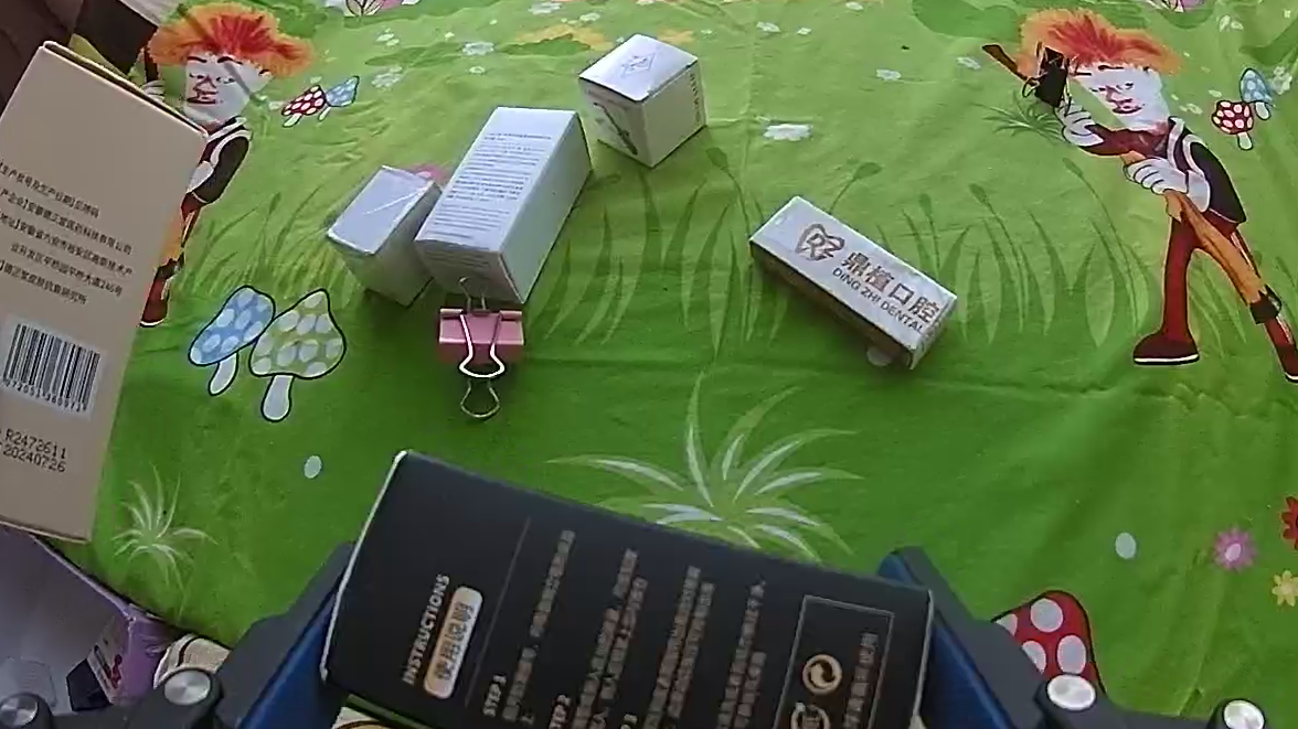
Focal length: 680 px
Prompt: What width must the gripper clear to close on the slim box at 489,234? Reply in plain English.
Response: Just about 5.2 centimeters.

